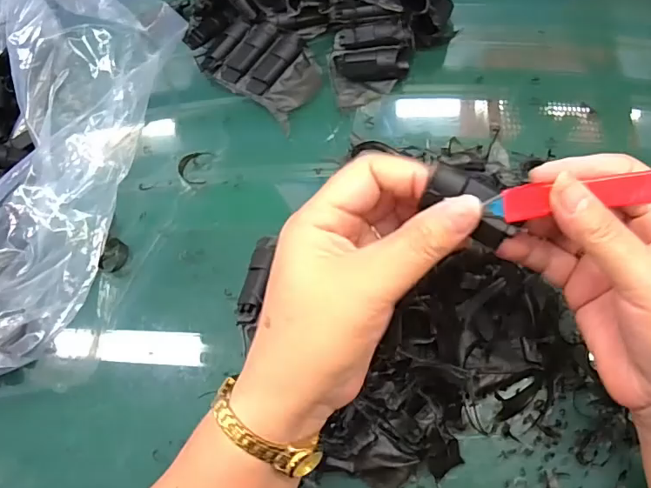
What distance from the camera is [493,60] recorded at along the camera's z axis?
81.9 cm

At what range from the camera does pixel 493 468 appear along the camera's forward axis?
0.994ft

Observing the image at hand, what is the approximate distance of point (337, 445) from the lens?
0.310 m

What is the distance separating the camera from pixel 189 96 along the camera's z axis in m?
0.535

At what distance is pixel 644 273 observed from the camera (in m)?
0.190

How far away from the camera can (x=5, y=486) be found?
384 millimetres

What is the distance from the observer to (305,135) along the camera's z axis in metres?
0.427

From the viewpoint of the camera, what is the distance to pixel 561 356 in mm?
314

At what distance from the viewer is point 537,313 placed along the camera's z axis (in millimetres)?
320
